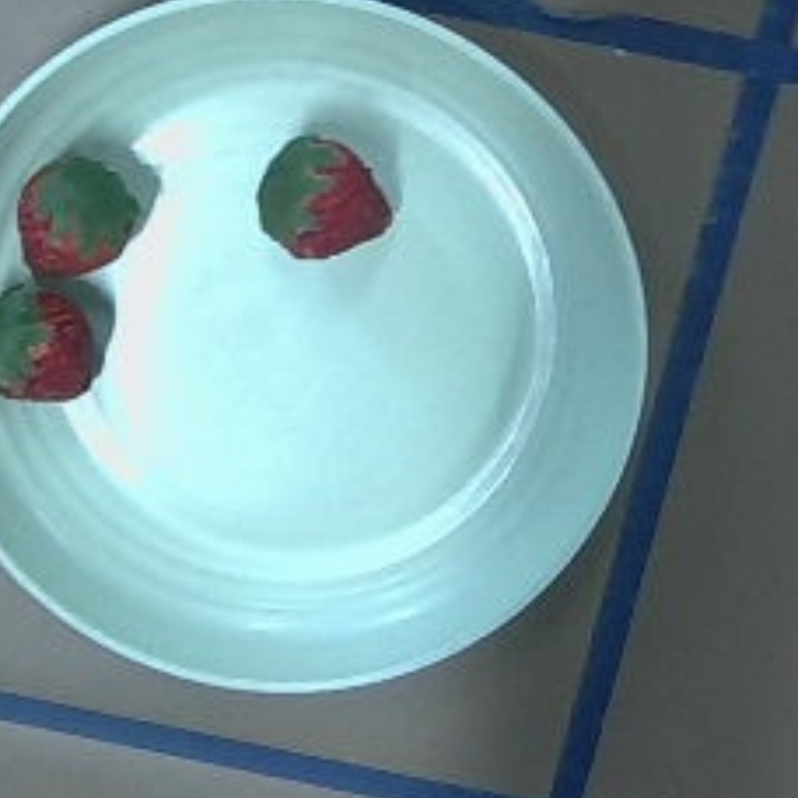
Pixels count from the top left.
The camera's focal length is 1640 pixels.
**Question:** The plate — depth?
**Answer:** 464 millimetres

**Question:** The strawberry seen at <323, 204> — depth?
**Answer:** 421 millimetres

**Question:** The strawberry seen at <323, 204> width?
**Answer:** 31 millimetres

